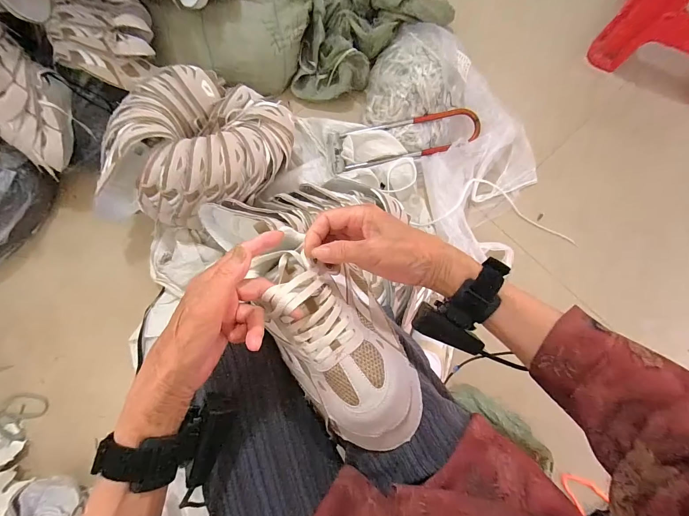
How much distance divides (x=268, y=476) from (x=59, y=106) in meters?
0.98

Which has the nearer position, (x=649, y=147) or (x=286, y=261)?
(x=286, y=261)

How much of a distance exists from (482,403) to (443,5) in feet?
3.36

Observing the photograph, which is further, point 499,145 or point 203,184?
point 499,145

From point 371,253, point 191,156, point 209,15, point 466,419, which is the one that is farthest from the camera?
point 209,15

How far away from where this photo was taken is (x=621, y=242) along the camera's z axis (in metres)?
0.83

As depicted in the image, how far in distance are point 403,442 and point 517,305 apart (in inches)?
7.01

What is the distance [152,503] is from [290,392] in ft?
0.49

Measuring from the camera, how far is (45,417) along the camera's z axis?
0.71 m

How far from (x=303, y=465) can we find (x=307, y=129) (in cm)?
79.9

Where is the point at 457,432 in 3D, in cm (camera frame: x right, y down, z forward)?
(11.9, 18.4, 33.1)

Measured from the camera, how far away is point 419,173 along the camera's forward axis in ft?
2.66

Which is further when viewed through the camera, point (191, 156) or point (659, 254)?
point (659, 254)

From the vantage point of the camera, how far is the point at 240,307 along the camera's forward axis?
0.993 ft

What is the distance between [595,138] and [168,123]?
1.10 meters

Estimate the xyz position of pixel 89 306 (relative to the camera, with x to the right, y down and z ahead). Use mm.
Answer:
(-640, 121, 780)

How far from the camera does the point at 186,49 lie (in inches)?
32.33

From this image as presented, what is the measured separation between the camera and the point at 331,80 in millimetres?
884

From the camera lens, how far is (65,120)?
30.73 inches

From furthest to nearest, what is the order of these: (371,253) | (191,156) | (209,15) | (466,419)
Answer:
1. (209,15)
2. (191,156)
3. (466,419)
4. (371,253)

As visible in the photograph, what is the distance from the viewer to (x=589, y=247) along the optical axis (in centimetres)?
87.4

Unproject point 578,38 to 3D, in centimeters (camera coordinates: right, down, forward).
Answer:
(72.0, -67.5, 96.1)

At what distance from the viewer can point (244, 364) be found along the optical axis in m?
0.33
